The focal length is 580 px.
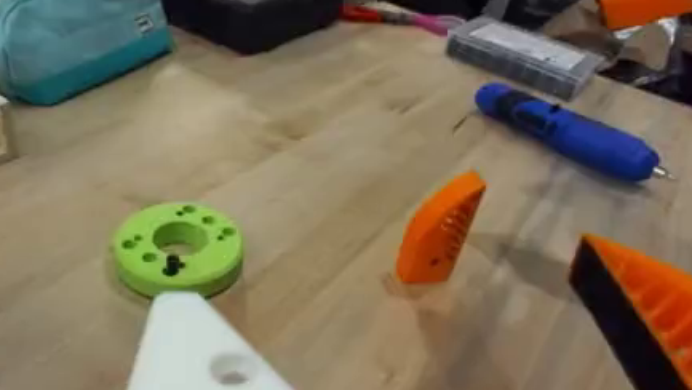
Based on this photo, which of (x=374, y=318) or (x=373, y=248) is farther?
(x=373, y=248)

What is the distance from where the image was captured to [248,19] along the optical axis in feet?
2.317

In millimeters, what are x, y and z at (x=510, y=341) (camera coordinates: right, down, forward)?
(114, 102, 406)

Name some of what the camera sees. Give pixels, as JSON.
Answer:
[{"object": "lime-green disc", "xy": [178, 248]}]

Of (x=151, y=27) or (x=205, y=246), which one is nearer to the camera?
(x=205, y=246)

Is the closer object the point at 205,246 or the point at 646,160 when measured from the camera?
the point at 205,246

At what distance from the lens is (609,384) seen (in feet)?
1.287

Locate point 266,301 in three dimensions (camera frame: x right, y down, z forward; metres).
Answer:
(-0.055, 0.073, 0.391)

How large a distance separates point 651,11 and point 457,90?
0.422 metres

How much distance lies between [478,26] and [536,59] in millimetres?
123

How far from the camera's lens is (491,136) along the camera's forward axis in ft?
2.199

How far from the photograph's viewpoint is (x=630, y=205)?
600mm

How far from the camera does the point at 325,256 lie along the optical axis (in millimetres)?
442

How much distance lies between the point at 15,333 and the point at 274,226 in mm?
199

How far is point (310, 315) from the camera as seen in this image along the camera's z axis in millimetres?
388

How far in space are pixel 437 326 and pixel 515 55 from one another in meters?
0.527

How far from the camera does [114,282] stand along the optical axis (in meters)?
0.378

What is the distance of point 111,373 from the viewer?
320 mm
